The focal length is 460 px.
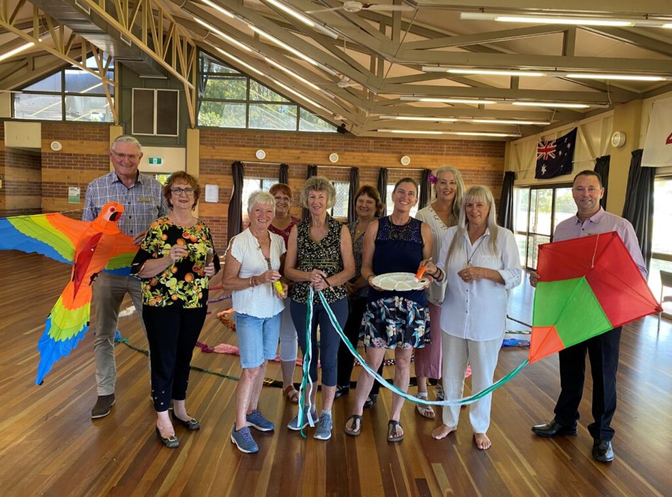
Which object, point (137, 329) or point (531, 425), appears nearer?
point (531, 425)

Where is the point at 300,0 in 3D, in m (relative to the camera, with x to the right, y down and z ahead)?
(-0.40, -2.84, 5.23)

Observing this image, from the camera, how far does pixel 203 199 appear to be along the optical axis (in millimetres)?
12547

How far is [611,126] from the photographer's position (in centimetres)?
803

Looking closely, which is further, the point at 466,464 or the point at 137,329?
the point at 137,329

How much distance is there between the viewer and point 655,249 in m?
7.27

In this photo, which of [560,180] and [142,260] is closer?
[142,260]

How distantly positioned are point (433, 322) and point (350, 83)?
5.70m

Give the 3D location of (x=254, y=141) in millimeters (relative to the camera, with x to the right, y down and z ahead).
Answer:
(-2212, -2920, 12445)

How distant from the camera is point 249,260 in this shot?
8.61 feet

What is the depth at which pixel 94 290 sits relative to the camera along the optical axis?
118 inches

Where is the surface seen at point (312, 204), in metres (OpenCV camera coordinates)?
(-0.14, -0.26, 2.72)

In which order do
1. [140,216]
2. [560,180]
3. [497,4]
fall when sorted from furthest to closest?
[560,180], [497,4], [140,216]

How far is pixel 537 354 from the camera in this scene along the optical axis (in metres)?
2.50

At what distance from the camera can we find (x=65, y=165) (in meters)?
12.5

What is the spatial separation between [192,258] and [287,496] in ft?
4.44

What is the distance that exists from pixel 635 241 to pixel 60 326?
3263 millimetres

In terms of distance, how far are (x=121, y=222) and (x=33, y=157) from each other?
1368 cm

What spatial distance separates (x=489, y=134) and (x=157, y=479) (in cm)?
1073

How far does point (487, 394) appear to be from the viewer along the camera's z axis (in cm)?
266

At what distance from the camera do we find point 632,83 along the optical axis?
7.14 meters

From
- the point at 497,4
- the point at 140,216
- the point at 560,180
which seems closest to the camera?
the point at 140,216

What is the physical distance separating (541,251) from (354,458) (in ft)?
5.46
